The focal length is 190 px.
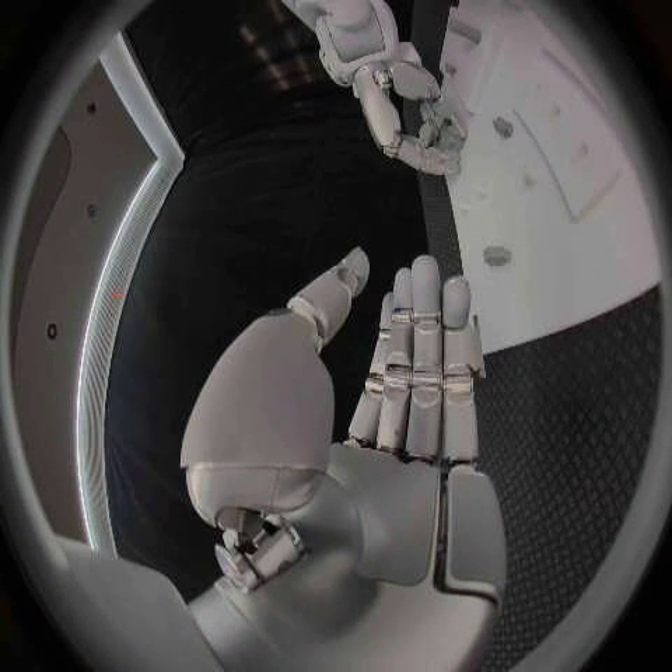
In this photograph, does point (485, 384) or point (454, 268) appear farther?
point (454, 268)

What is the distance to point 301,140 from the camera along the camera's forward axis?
3.016 feet

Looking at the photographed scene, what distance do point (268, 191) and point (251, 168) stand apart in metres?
0.29

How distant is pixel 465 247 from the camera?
0.22m

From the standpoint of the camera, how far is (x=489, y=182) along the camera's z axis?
0.15 m

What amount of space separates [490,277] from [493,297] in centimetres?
1.9

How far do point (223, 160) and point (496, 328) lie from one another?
5.391 feet

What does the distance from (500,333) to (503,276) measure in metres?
0.05

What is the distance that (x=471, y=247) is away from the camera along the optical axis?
0.680 ft

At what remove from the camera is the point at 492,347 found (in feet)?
0.56

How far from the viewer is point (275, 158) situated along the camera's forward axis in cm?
89.3

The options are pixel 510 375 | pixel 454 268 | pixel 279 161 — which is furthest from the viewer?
pixel 279 161

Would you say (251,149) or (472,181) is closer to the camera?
(472,181)

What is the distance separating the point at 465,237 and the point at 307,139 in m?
1.16

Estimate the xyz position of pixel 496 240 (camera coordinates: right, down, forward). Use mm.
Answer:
(168, -84, 154)

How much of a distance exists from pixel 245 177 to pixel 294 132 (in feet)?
1.34

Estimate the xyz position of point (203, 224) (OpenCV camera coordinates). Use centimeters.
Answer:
(-73.4, -48.6, 80.2)

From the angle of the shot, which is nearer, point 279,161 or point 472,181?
point 472,181

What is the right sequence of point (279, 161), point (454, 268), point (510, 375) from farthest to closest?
point (279, 161)
point (454, 268)
point (510, 375)

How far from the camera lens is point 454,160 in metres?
0.20

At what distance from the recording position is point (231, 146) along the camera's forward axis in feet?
3.33

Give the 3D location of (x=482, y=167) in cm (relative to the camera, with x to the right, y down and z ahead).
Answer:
(17.0, -16.3, 15.4)

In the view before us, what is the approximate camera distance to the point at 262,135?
0.99 meters
